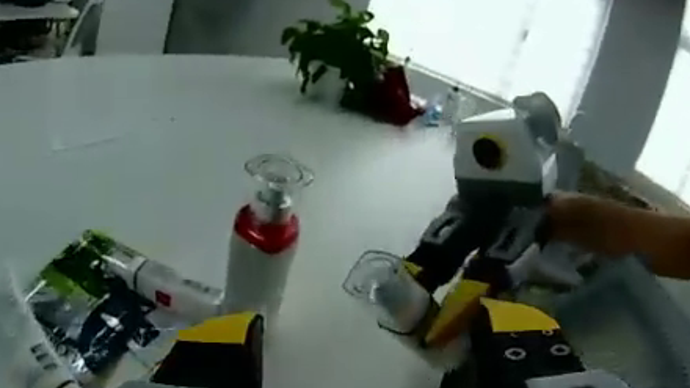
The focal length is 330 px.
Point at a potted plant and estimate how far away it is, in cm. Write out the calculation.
Pixel: (342, 44)
Edge pixels: (302, 80), (369, 28)
Span in the image = sqrt((369 - 302)^2 + (80 - 28)^2) = 85 px
True span: about 28.0 cm
Distance from the camera = focal length * true span / span in the image = 330 * 28.0 / 85 = 108.7 cm
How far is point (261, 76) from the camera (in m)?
1.203
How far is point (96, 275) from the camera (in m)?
0.220
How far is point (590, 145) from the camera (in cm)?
202.0
